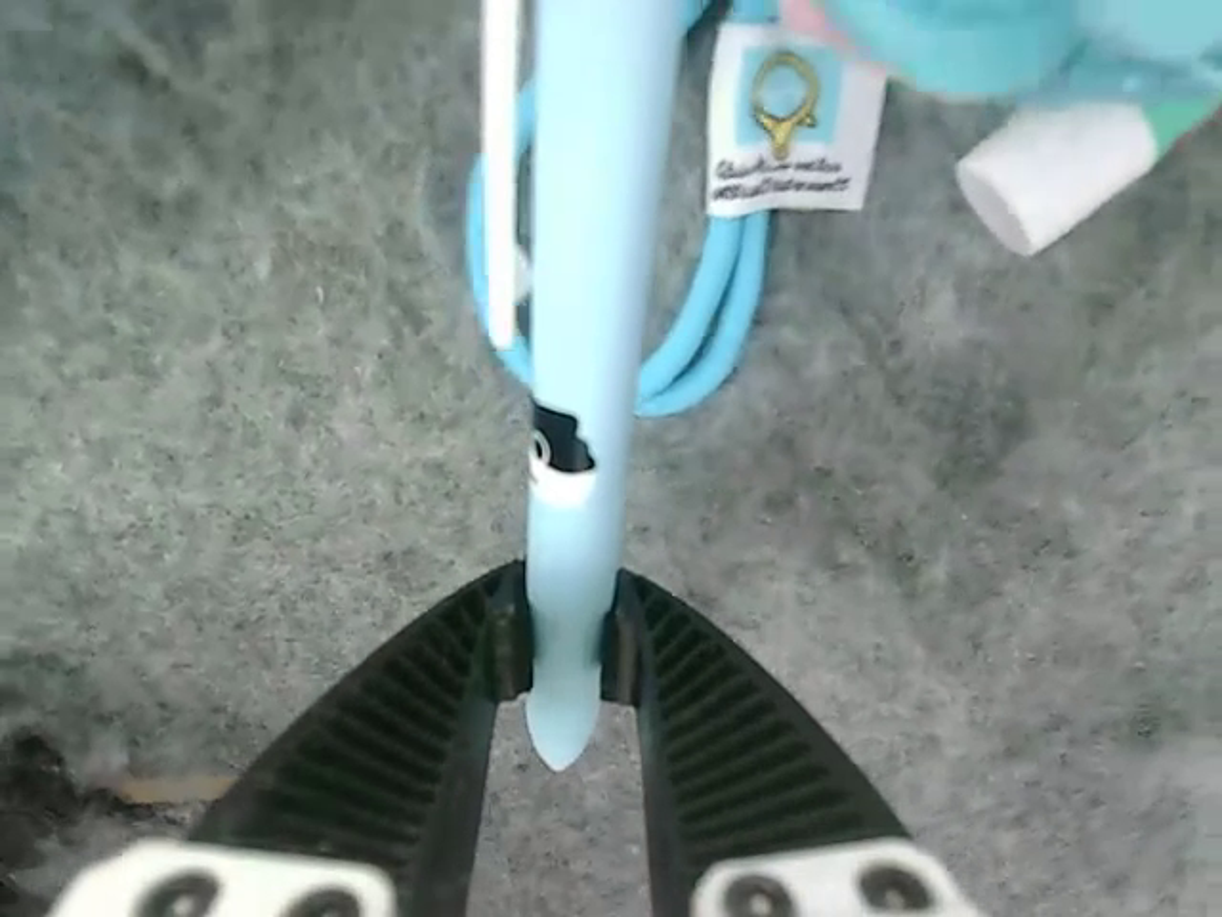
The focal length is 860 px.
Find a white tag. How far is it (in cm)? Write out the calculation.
Pixel: (795, 109)
Edge pixels: (708, 119), (878, 123)
Apparent size = √((878 − 708)² + (123 − 119)²) = 170 px
Actual size ≈ 2.9 cm
Distance from the camera = focal length × actual size ÷ apparent size = 860 × 2.9 ÷ 170 = 14.7 cm
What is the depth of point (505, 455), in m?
0.169
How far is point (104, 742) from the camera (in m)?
0.195
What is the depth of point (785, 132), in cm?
14.4
